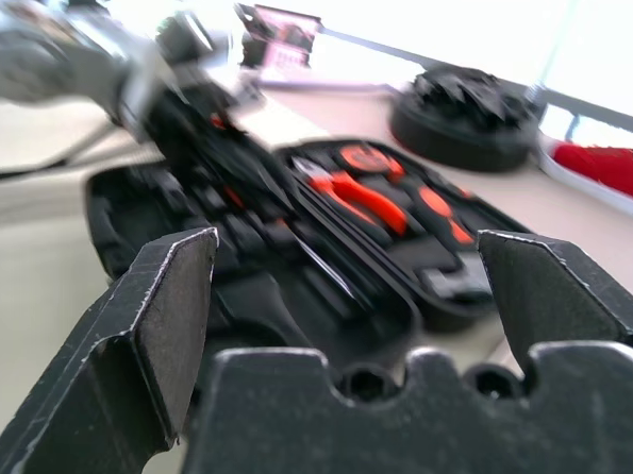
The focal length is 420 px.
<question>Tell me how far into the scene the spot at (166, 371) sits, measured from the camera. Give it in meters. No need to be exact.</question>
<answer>The depth is 0.07 m.</answer>
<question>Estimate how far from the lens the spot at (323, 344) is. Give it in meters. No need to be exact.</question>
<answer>I'd say 0.22 m.</answer>
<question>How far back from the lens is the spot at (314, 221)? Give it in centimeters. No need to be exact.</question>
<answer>30 cm.</answer>
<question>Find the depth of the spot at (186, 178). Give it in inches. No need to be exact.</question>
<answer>13 in or so.</answer>
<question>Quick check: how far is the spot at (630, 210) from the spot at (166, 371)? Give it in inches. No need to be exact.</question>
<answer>Around 21 in.</answer>
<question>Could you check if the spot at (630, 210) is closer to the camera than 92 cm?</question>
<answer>Yep.</answer>
